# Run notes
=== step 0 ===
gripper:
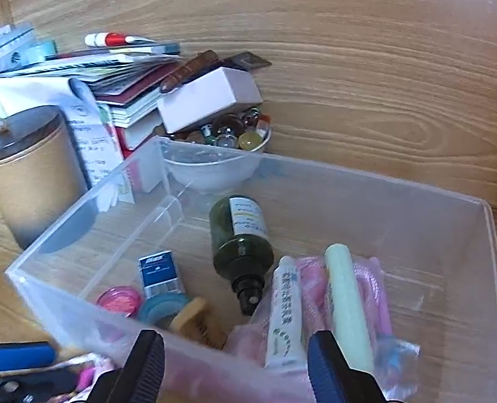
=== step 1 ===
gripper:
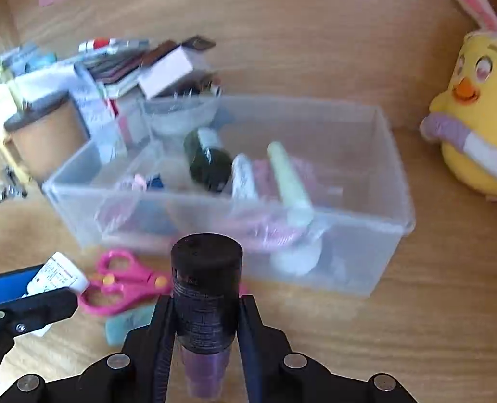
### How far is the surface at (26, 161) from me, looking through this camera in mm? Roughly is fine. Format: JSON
{"result_mm": 277}

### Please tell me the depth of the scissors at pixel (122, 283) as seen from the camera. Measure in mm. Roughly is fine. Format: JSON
{"result_mm": 203}

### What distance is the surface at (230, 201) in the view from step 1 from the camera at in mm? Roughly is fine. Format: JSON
{"result_mm": 162}

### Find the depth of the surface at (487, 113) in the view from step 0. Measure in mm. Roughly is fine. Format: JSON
{"result_mm": 279}

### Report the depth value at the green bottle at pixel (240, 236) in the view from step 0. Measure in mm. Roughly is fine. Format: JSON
{"result_mm": 235}

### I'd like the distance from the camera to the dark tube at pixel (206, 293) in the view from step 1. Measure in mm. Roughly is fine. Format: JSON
{"result_mm": 99}

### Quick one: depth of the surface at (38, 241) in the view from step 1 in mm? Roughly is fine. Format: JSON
{"result_mm": 257}

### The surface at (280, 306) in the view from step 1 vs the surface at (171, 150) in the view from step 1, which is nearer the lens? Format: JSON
{"result": "surface at (280, 306) in the view from step 1"}

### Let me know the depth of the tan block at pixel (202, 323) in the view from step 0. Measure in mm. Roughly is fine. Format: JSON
{"result_mm": 203}

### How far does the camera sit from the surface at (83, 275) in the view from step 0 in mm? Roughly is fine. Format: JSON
{"result_mm": 233}

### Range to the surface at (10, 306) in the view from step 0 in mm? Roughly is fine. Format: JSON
{"result_mm": 251}

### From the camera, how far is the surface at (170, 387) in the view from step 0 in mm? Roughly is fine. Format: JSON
{"result_mm": 187}

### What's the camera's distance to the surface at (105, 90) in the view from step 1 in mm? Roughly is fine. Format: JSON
{"result_mm": 310}

